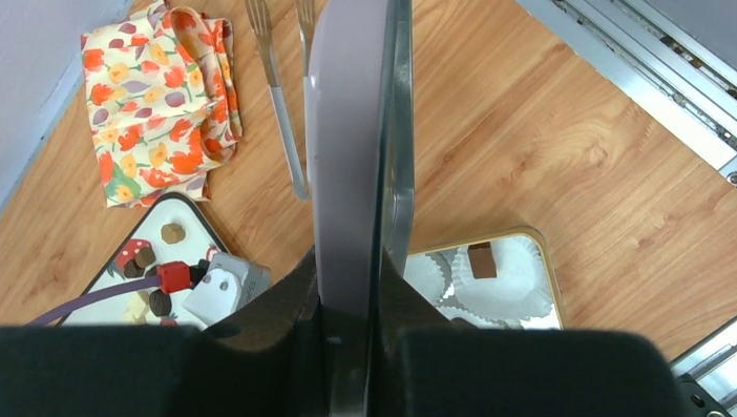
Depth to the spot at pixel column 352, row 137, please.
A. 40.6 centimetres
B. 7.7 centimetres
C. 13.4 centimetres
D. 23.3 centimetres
B
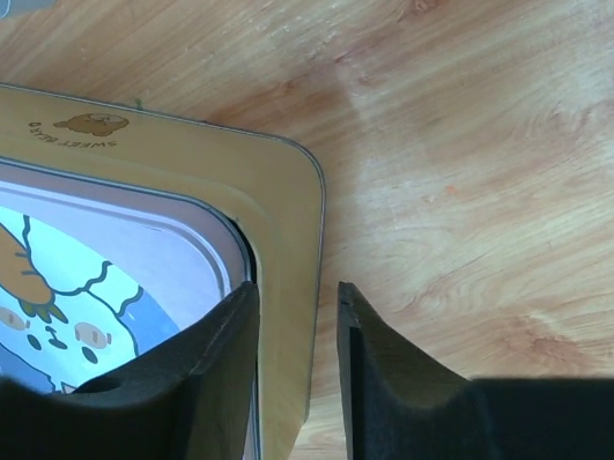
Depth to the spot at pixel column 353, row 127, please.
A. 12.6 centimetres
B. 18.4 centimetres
B
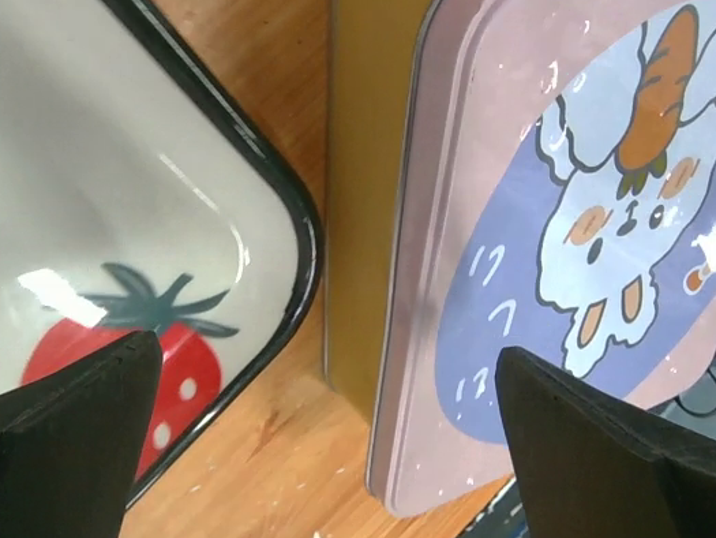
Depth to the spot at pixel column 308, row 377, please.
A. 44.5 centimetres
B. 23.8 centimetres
B
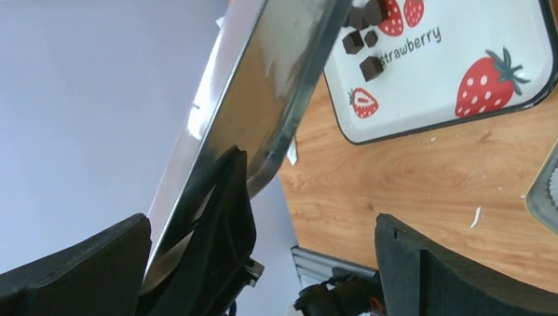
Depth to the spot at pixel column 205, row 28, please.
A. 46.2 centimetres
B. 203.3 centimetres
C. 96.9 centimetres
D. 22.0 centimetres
C
